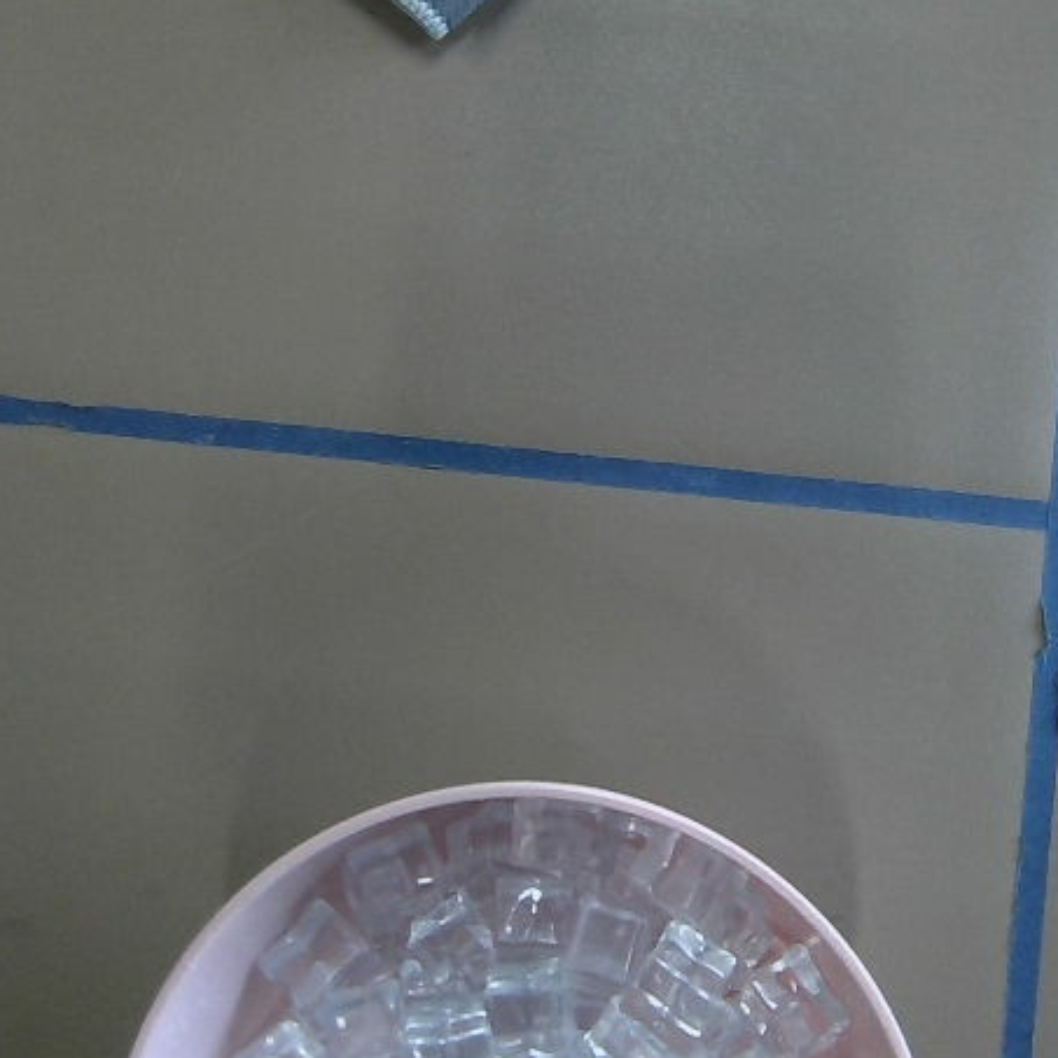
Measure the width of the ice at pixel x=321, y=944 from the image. 2.4 centimetres
